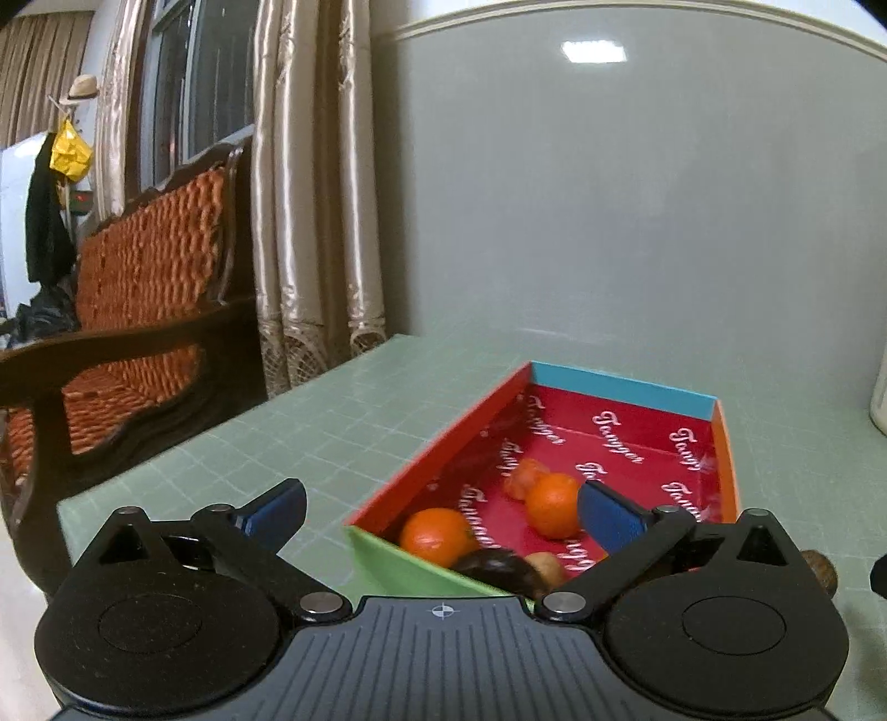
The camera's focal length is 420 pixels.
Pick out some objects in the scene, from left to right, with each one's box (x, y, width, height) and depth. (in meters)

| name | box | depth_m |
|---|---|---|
| wooden bench | [0, 141, 266, 454] | 0.539 |
| beige curtain | [252, 0, 133, 395] | 0.621 |
| red tray box | [348, 362, 390, 234] | 0.307 |
| orange fruit | [399, 508, 81, 60] | 0.182 |
| dark purple fruit | [451, 549, 99, 51] | 0.150 |
| orange fruit | [503, 458, 46, 43] | 0.258 |
| small brown fruit | [524, 551, 43, 39] | 0.178 |
| orange fruit | [525, 473, 55, 67] | 0.216 |

